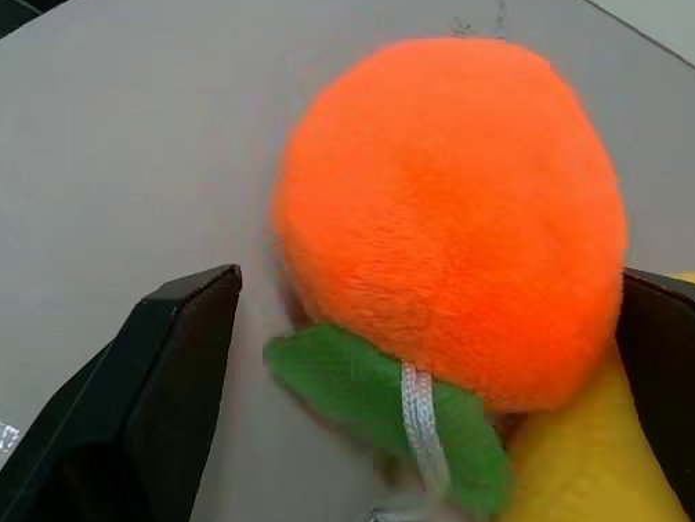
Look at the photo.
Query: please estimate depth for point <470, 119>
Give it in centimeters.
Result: About 9.6 cm from the camera.
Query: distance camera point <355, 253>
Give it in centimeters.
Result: I'd say 8.7 cm.
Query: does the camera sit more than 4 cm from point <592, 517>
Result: yes
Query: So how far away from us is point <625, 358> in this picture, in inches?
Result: Depth: 3.6 in.
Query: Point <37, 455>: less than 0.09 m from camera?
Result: yes
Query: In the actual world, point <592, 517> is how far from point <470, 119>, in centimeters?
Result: My estimate is 6.9 cm.
